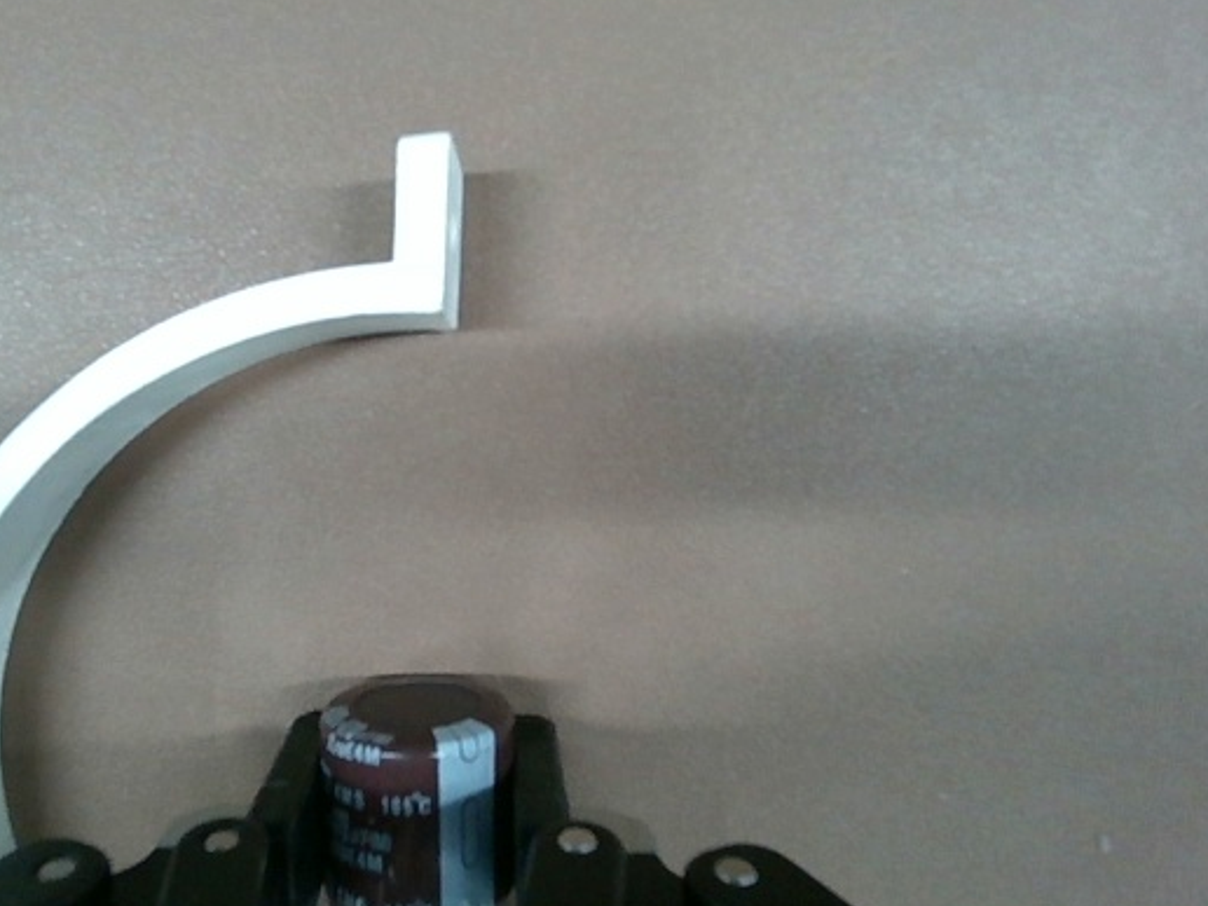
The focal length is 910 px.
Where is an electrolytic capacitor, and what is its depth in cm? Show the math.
Pixel: (406, 825)
Edge pixels: (328, 842), (495, 842)
Span in pixels = 495 - 328 = 167 px
True span ≈ 2.4 cm
Distance from the camera = focal length * true span / span in pixels = 910 * 2.4 / 167 = 13.1 cm
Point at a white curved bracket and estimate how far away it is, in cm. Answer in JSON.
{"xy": [73, 448], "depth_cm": 13.1}
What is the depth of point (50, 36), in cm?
14.6
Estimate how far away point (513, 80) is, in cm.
14.4
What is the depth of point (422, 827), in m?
0.127
